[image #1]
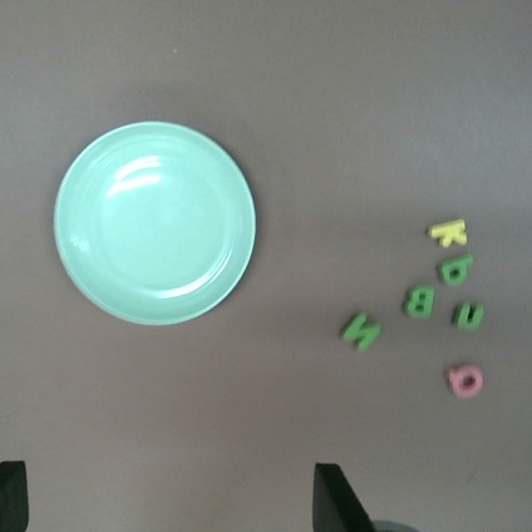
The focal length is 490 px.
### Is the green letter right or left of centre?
Right.

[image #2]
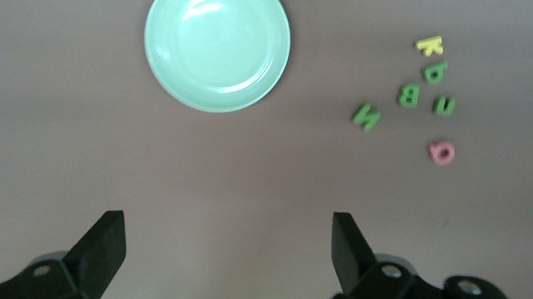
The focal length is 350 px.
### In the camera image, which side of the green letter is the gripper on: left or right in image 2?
Left.

